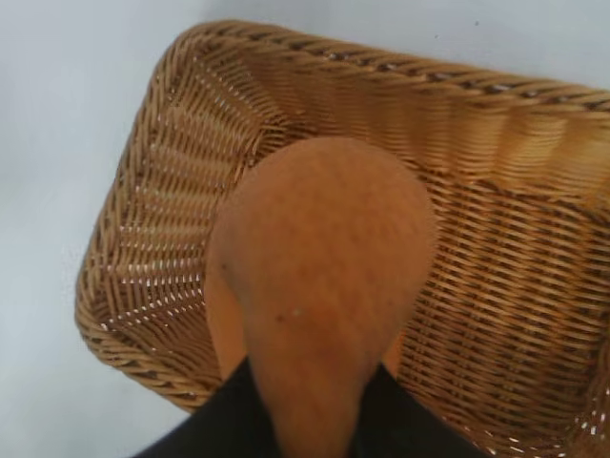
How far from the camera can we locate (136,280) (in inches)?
10.72

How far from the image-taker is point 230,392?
8.1 cm

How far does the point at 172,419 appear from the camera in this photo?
0.314 metres

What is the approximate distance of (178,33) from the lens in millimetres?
354

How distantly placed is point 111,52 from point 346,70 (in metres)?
0.227

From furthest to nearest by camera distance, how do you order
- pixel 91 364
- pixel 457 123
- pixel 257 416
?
1. pixel 91 364
2. pixel 457 123
3. pixel 257 416

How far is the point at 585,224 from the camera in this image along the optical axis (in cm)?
25.4

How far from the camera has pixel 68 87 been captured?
38.0 centimetres

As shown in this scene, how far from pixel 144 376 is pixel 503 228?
19.8 cm

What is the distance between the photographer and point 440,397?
0.856ft

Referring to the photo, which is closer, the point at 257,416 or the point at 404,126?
the point at 257,416

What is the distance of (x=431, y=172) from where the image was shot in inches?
11.09

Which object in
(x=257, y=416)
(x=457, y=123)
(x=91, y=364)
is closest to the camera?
(x=257, y=416)

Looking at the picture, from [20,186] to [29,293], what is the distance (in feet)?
0.274

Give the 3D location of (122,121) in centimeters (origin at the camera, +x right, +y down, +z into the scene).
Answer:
(-13.5, -7.0, 35.9)

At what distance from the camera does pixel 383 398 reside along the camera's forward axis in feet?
0.265

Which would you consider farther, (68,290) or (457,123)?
(68,290)

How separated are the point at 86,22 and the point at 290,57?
0.762 feet

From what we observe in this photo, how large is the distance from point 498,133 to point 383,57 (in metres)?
0.063

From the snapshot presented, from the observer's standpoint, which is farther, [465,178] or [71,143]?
[71,143]

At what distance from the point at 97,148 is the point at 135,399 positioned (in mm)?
180

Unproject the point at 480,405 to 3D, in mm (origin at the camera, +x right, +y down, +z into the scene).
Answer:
(89, 96, 254)

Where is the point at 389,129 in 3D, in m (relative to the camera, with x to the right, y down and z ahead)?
(0.044, -0.048, 0.264)
